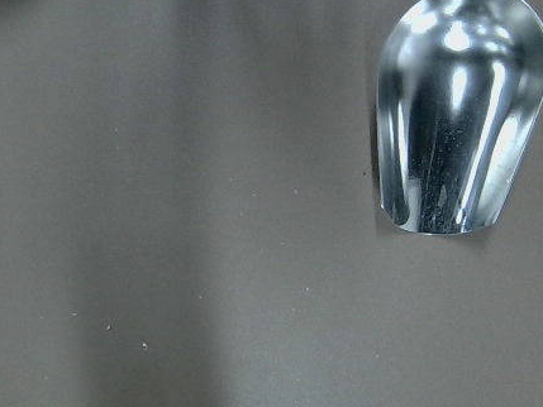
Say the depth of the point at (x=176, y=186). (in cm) 38.1
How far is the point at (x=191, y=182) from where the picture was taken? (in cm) 38.1
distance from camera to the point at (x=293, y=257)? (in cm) 38.0
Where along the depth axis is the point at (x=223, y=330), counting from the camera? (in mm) 379
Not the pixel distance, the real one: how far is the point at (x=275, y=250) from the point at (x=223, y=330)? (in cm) 6.2
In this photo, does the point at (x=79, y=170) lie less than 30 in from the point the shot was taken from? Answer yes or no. Yes
